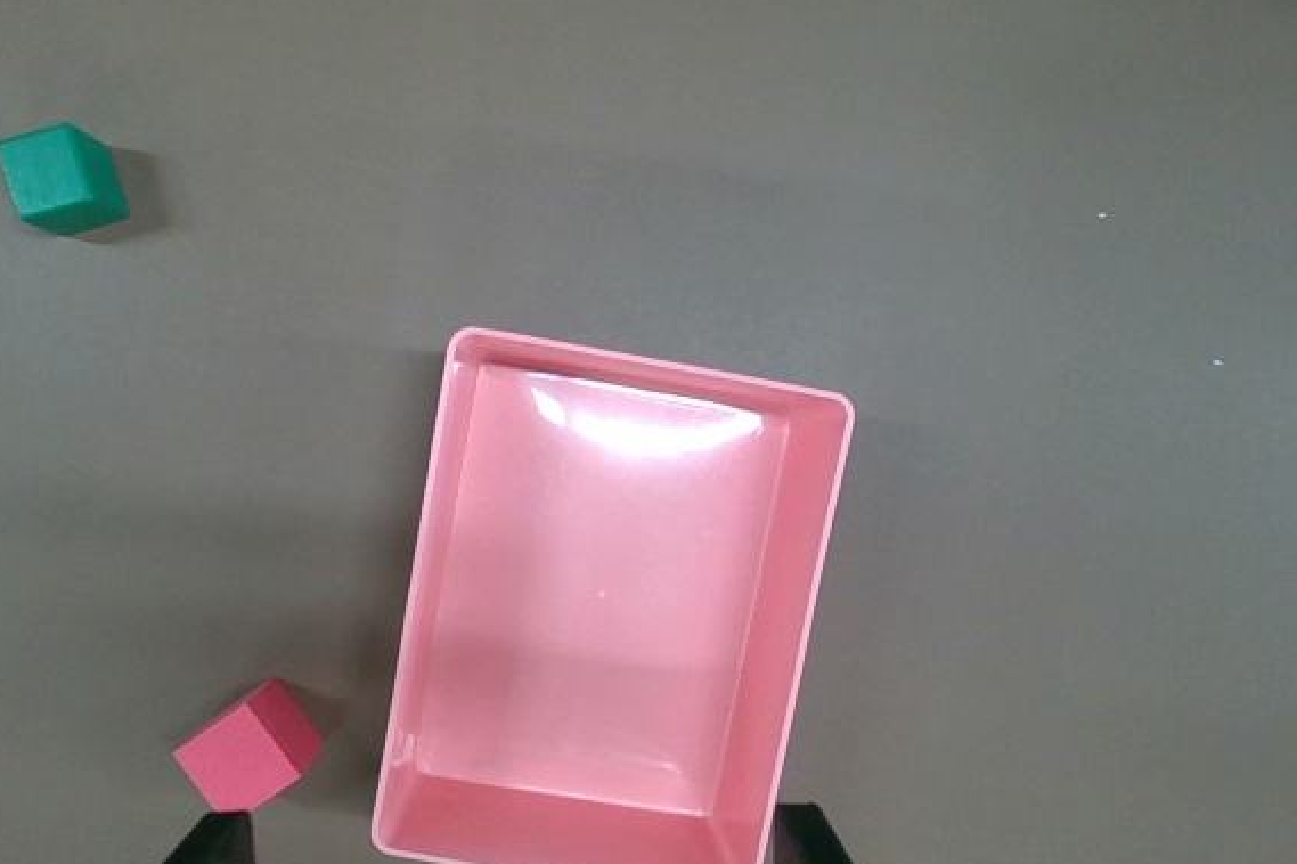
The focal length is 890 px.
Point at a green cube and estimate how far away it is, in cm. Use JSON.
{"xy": [58, 167], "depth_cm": 54.1}
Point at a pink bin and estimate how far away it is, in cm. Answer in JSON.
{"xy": [625, 518], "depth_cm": 61.4}
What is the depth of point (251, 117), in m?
0.586
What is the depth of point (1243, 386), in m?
0.616
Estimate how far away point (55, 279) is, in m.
0.594
